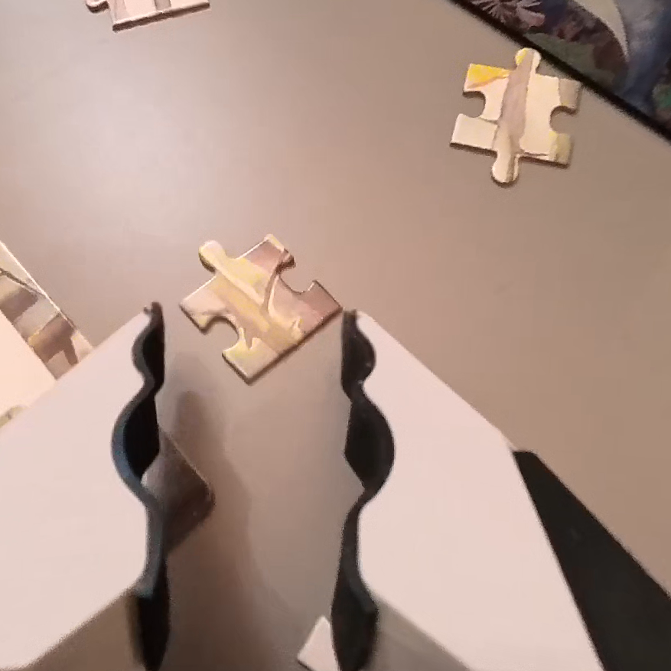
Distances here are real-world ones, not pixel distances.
Checking: how far is point column 411, row 197 from point column 569, row 175? Use a full sentence. Answer: The distance separating point column 411, row 197 and point column 569, row 175 is roughly 4.6 cm.
Based on this photo, what's the distance between point column 320, row 473 and point column 321, row 213? Use a full sentence. Answer: Going straight from point column 320, row 473 to point column 321, row 213 covers 7.7 cm.
Say which is nearer to the lens: point column 342, row 115 or point column 320, row 473. Use a full sentence. Answer: Of point column 320, row 473 and point column 342, row 115, the one nearer the lens is point column 320, row 473.
Compute the depth of point column 542, row 230 in camera coordinates. Use a full sentence. Answer: Seen from the camera, point column 542, row 230 lies at a depth of 18.6 cm.
